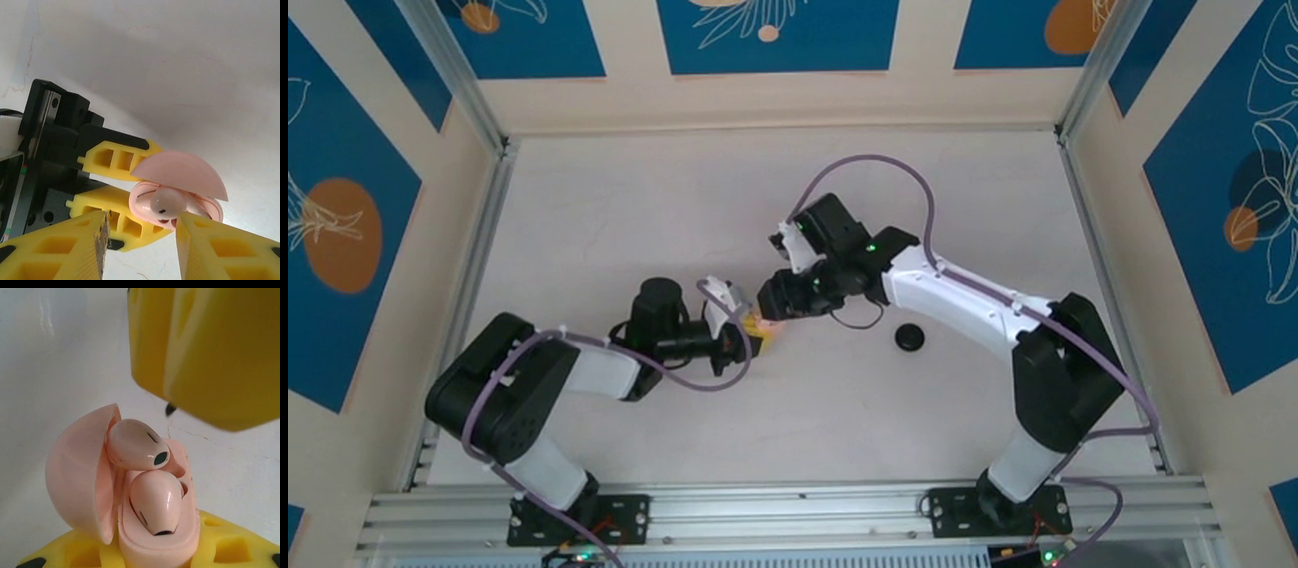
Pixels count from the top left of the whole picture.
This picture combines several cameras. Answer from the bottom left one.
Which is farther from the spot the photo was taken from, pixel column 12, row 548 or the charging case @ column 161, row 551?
Pixel column 12, row 548 is farther.
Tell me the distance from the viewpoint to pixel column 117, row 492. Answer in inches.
2.8 inches, roughly.
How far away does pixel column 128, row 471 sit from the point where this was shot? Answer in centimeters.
7.4 centimeters from the camera.
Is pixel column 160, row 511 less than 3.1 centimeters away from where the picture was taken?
Nope
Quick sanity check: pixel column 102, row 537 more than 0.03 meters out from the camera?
Yep
